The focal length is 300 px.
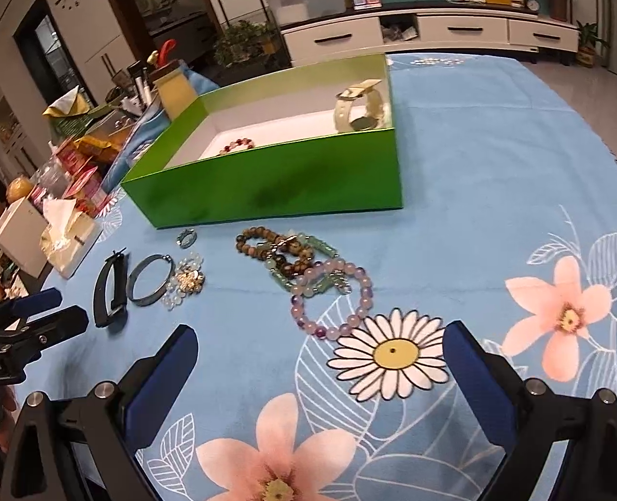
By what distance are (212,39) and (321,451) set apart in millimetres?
4270

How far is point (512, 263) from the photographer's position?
0.170 meters

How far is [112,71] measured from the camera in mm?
1993

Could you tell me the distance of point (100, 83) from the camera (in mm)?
2082

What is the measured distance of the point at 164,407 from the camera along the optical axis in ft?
0.264

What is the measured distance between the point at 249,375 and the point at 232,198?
0.491 feet

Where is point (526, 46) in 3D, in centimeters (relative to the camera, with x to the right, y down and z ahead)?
(137.9, -129.9, 115.8)

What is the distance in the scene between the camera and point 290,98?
1.196ft

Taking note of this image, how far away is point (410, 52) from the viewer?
58.25 inches

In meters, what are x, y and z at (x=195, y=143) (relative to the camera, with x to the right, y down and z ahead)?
(-0.162, -0.150, 0.382)

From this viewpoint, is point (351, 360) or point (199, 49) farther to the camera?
point (199, 49)

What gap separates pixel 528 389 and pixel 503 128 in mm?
309

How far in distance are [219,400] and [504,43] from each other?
215.1 centimetres

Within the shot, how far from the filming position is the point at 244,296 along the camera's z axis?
0.728 ft

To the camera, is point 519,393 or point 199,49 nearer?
point 519,393

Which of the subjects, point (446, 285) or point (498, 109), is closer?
point (446, 285)

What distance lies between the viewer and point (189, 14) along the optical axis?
2778 millimetres
